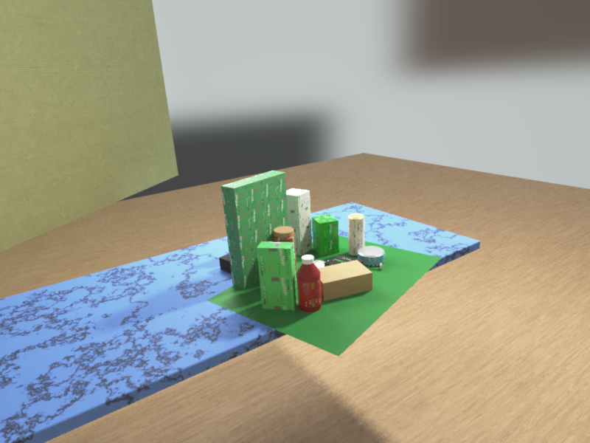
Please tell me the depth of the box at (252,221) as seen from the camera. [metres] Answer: 1.18 m
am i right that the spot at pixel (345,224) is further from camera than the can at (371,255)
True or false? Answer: true
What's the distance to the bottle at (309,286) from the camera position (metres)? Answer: 1.04 m
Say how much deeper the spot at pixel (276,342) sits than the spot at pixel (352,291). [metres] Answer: 1.15 m
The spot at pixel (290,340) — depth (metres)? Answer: 2.29 m
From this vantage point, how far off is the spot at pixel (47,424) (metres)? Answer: 0.76 m
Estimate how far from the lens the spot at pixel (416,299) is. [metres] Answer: 2.62 m
